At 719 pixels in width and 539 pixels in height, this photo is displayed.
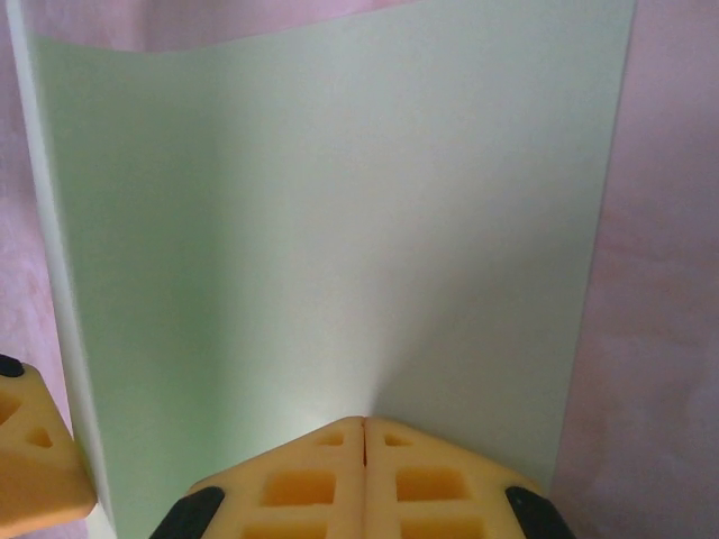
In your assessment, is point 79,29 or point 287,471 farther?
point 79,29

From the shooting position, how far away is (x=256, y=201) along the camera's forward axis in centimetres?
10.6

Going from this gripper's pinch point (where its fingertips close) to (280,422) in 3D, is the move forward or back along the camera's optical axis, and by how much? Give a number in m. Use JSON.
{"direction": "forward", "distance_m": 0.021}

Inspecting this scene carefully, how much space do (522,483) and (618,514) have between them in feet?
0.051

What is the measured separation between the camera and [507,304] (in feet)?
0.235

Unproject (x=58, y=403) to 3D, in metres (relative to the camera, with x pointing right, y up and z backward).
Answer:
(-0.158, -0.068, -0.229)

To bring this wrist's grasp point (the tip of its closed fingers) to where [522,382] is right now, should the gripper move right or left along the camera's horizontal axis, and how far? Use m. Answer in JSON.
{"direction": "right", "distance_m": 0.026}

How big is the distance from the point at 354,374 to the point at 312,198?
1.53 inches

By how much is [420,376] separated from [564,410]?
26 millimetres

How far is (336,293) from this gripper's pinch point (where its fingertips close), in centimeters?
3.2

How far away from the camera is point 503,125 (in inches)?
2.66

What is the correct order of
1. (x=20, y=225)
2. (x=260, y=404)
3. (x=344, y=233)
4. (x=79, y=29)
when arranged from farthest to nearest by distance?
(x=20, y=225) > (x=79, y=29) > (x=260, y=404) > (x=344, y=233)

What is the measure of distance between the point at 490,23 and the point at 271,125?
52 millimetres

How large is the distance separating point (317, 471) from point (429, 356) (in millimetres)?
28

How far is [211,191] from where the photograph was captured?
4.60 inches

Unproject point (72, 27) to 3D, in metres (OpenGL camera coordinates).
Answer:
(-0.100, 0.086, -0.152)

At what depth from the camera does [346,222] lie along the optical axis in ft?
0.295

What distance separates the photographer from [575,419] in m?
0.068

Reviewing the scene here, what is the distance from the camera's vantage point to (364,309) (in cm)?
9.1

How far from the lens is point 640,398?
0.062m

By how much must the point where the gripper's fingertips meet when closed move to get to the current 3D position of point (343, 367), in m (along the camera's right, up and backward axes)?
(-0.004, 0.015, -0.004)

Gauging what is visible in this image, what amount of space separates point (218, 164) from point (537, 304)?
0.085 m

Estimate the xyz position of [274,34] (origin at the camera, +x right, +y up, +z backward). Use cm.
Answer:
(-1.8, 5.2, -9.4)

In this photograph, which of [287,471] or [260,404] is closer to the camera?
[287,471]

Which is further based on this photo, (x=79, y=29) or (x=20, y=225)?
(x=20, y=225)

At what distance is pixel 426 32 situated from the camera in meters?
0.073

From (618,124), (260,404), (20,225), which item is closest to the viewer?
(618,124)
